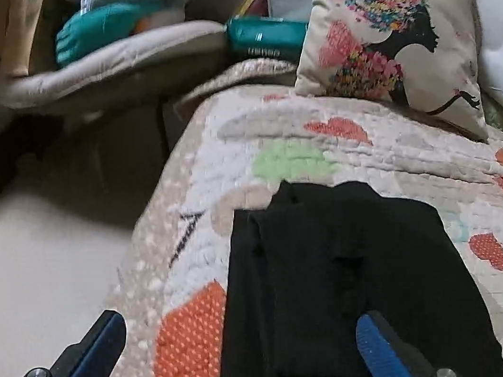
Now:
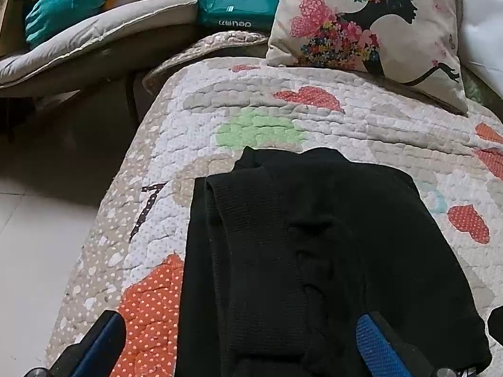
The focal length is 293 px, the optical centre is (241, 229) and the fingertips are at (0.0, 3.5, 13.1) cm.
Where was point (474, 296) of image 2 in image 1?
[493, 322]
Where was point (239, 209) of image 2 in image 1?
[283, 244]
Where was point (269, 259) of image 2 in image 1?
[309, 290]
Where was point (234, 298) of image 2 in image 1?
[278, 326]
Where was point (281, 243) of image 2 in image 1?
[321, 276]
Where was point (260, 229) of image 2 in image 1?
[301, 263]
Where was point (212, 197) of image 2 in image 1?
[256, 231]
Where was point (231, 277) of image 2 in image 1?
[274, 306]
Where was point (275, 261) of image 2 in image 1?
[315, 292]
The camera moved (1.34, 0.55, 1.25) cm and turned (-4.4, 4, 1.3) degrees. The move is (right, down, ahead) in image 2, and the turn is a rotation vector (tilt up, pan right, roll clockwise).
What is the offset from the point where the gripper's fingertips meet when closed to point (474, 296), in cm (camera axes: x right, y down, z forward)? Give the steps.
Same point in image 1: (493, 322)
Lens distortion: too large to triangulate
Estimated depth: about 19.6 cm
Right of the camera: about 20.9 cm
Down from the camera: about 6.0 cm
Offset = (right, down, depth) - fingertips = (20.9, 6.0, 19.6) - (0.0, 3.5, 13.1) = (20.9, 2.5, 6.5) cm
Between the fingers? no
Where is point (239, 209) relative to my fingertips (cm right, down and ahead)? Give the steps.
Same point in image 1: (283, 244)
Lens distortion: small
Corrected for the turn = (283, 244) rotated by (4.4, -4, -1.3) degrees = (262, 221)
Disparity in x = 262 - 239 = 23 px
Pixels from centre = 262 - 241 = 21 px
Depth = (focal length * move right - pixels from centre * move ahead) / disparity = (293 * 1.34 - 21 * 1.25) / 23 = (392.62 - 26.25) / 23 = 366.37 / 23 = 15.9 cm
Right of the camera = (x - centre x) * depth / focal length = (239 - 241) * 15.9 / 293 = -0.1 cm
Down from the camera = (y - centre y) * depth / focal length = (209 - 229) * 15.9 / 293 = -1.1 cm
Offset = (right, down, depth) - fingertips = (-0.1, -1.1, 15.9) - (0.0, 3.5, 13.1) = (-0.1, -4.6, 2.8) cm
Between the fingers? no
